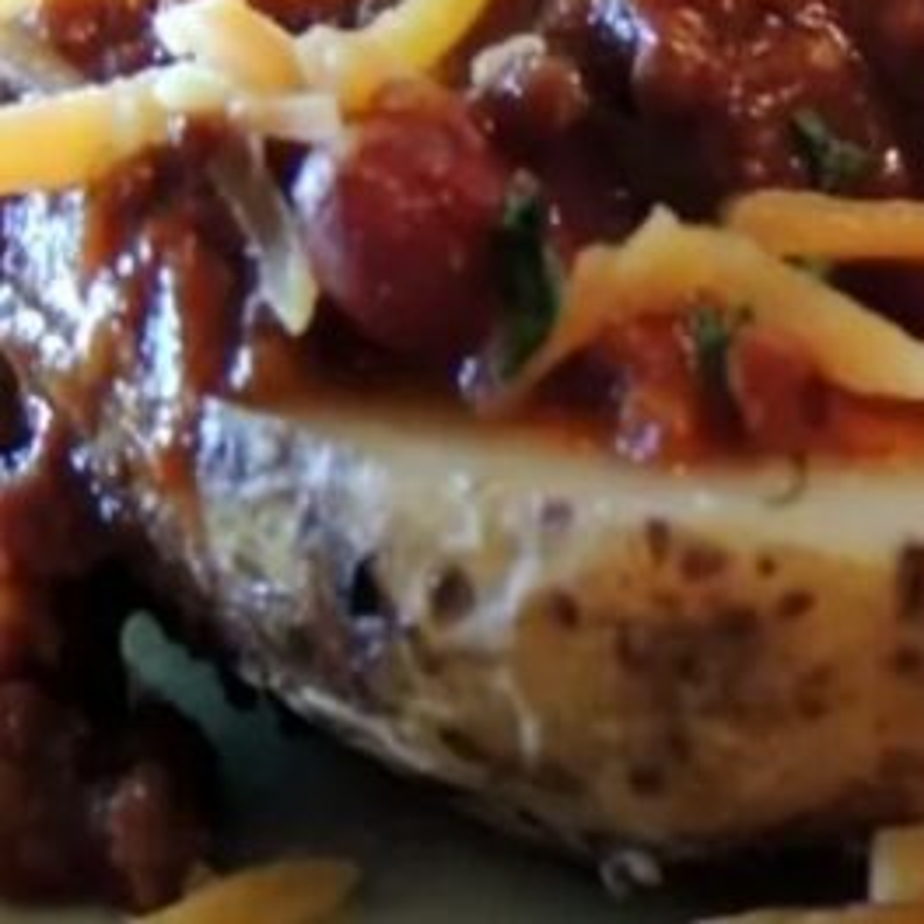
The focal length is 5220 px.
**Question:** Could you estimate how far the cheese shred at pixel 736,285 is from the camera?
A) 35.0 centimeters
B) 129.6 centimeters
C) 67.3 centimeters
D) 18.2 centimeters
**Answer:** A)

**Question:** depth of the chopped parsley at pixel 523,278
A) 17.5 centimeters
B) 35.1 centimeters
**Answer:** B)

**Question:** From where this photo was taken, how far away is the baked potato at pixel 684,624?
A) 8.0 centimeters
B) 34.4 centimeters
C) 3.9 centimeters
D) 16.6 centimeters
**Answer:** B)

